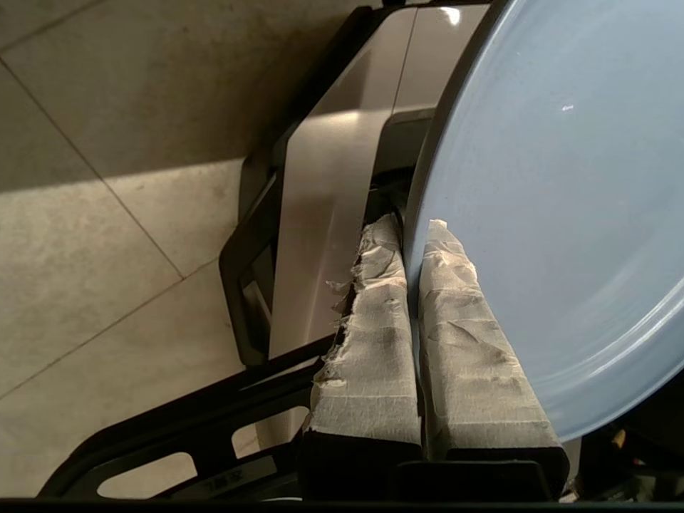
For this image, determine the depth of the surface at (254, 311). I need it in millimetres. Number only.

500

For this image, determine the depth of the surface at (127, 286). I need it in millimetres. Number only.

640

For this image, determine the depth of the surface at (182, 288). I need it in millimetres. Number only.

670

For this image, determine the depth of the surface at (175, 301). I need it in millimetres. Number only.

673

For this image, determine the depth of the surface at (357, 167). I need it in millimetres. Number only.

440

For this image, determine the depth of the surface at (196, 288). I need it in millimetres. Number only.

677

